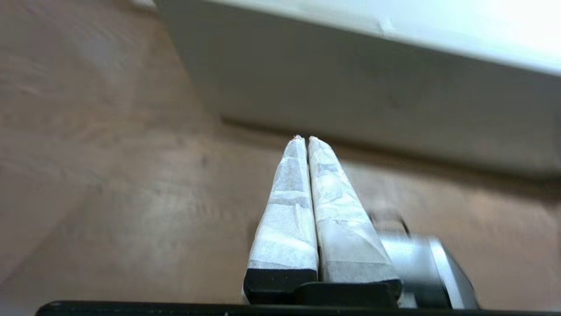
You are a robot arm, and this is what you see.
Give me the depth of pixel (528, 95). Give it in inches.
Pixel (528, 95) sits about 20.2in away.

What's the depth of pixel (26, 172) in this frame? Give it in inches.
Around 36.5in.

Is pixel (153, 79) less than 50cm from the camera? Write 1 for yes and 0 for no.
0

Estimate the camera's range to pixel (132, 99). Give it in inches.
About 39.2in from the camera.

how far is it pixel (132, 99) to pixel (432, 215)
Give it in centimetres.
I get 113.2cm.

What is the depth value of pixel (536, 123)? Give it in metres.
It's roughly 0.601m from the lens.

